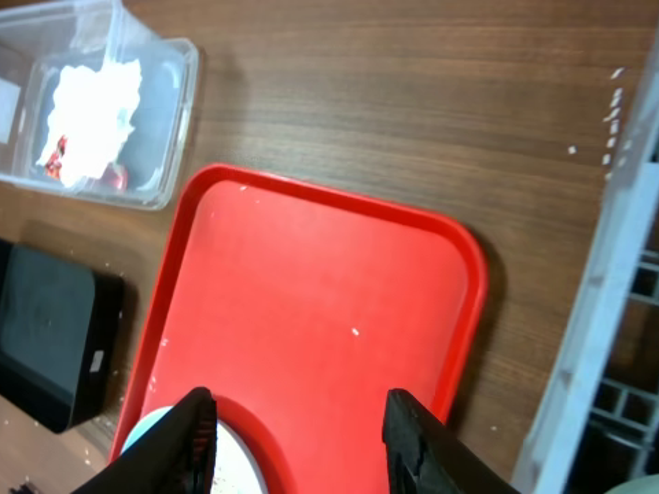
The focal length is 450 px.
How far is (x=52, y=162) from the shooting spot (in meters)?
0.519

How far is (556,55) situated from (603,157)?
79 millimetres

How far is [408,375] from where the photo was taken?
338mm

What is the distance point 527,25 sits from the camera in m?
0.326

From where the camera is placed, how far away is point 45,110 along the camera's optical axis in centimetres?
57.0

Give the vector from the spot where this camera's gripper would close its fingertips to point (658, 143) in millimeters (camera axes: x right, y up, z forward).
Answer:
(148, 79, 106)

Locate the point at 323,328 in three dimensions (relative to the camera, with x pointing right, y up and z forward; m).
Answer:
(-0.006, -0.068, 0.371)

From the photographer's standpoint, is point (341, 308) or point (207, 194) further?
point (207, 194)

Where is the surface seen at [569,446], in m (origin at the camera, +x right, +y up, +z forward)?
(0.106, -0.089, 0.204)

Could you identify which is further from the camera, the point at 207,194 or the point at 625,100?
the point at 207,194

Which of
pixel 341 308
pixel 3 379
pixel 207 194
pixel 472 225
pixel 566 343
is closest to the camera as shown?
pixel 566 343

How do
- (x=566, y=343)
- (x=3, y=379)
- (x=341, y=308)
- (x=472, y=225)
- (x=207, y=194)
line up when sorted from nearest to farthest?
1. (x=566, y=343)
2. (x=472, y=225)
3. (x=341, y=308)
4. (x=207, y=194)
5. (x=3, y=379)

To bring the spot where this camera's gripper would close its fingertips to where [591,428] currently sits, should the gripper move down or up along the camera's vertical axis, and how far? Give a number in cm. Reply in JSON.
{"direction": "down", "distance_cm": 7.5}

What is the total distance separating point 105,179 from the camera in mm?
481

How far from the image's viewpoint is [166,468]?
0.062 m

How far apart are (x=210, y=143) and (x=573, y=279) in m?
0.343

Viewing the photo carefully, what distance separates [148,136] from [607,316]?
448 millimetres

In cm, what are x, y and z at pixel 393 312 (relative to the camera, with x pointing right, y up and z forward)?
(4.8, -5.0, 34.7)

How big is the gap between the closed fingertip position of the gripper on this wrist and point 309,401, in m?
0.292

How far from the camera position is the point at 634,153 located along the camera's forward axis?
0.710 ft

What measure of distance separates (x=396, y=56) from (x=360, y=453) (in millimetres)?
319

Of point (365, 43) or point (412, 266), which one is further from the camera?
point (365, 43)

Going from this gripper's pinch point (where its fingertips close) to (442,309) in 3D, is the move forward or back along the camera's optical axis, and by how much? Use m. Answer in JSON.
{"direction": "forward", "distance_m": 0.236}

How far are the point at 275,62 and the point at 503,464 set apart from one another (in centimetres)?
38.3

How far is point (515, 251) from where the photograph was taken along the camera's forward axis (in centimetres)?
31.6

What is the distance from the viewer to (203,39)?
0.468 m
